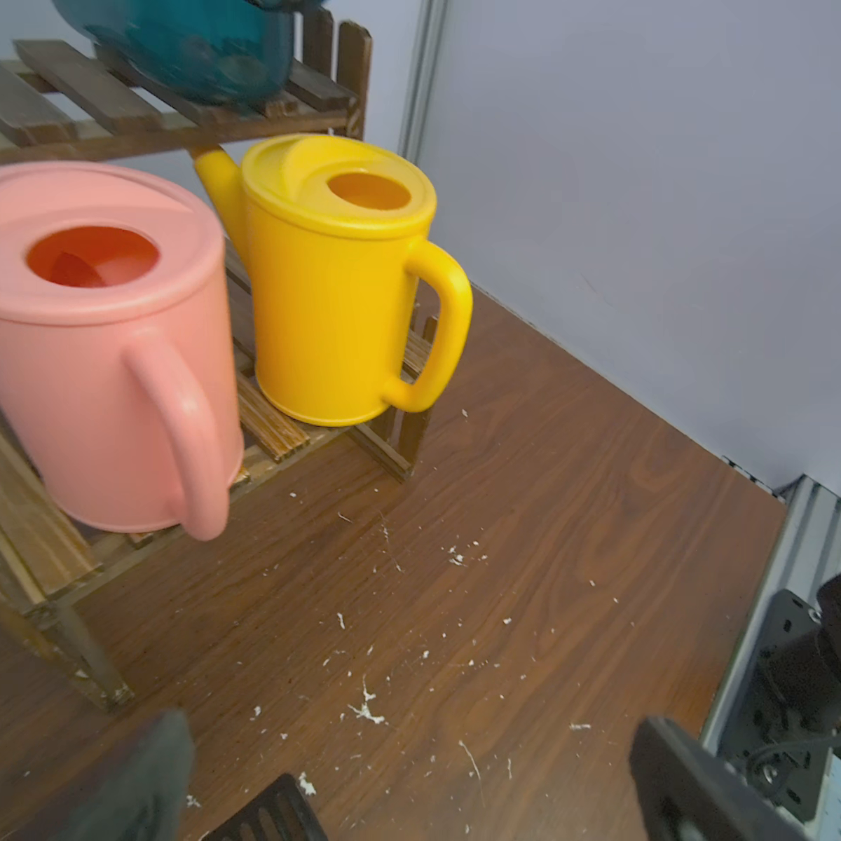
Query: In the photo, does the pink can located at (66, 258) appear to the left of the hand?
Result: Yes
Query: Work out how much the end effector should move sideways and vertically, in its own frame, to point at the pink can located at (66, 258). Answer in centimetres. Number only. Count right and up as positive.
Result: [-12.6, 6.9]
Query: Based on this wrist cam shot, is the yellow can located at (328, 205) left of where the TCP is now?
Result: Yes
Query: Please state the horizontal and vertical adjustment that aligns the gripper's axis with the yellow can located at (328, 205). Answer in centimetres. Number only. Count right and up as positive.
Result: [-3.6, 8.5]
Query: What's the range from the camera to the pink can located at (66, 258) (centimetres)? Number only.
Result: 17.6
